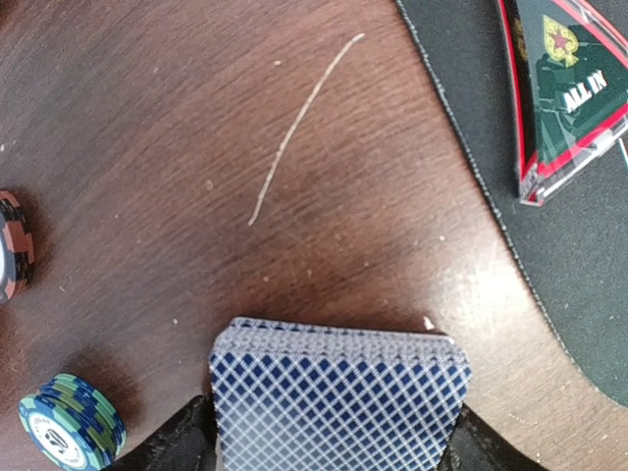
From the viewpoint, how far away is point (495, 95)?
0.069 meters

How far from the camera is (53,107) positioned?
7.2cm

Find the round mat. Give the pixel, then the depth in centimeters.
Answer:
(579,295), 8.2 centimeters

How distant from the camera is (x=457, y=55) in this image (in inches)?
2.64

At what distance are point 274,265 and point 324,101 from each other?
0.138 ft

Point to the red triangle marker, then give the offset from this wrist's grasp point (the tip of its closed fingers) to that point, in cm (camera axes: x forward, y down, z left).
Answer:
[564,88], offset (-3.0, -9.3, -6.2)

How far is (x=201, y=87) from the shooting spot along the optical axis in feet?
0.236

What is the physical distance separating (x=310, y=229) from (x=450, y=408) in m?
0.060

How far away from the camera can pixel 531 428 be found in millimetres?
97

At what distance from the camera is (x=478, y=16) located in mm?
64

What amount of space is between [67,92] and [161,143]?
4.0 centimetres

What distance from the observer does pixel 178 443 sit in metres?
0.067

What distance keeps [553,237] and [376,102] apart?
6.1 cm

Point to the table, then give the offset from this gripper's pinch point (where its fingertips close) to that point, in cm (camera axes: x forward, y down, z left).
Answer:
[196,147], offset (-1.7, -7.7, 3.2)

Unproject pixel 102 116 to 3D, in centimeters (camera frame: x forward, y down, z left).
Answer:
(7.3, -3.6, 6.1)

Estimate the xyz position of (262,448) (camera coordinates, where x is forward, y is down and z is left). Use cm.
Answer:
(8.0, 5.8, 1.7)

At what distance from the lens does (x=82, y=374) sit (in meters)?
0.094
